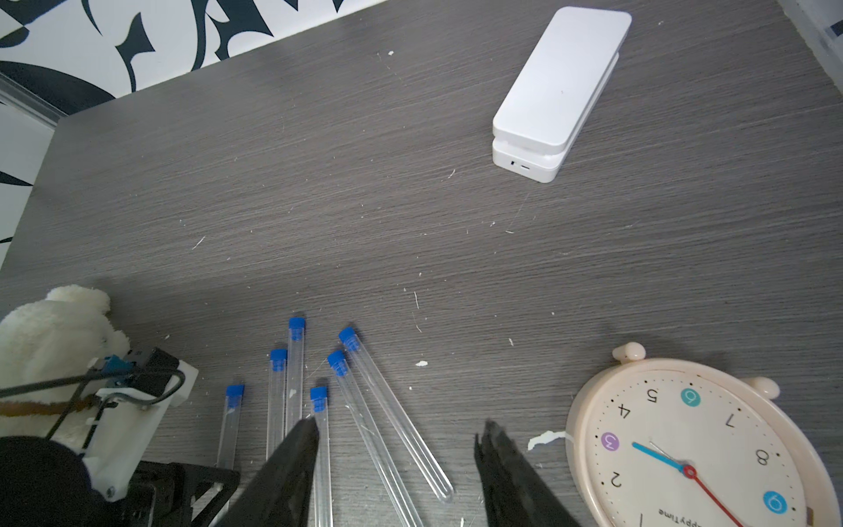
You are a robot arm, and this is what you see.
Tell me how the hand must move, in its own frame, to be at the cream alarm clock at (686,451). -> 18 cm right, 9 cm down, 6 cm forward
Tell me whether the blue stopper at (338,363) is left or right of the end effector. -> Left
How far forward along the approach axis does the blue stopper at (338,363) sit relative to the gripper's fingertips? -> 15 cm
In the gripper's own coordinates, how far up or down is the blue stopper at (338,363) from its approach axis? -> 12 cm down
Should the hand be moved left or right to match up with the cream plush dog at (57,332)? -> Left
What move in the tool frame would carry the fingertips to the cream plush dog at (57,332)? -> 35 cm left, 10 cm down, 17 cm forward
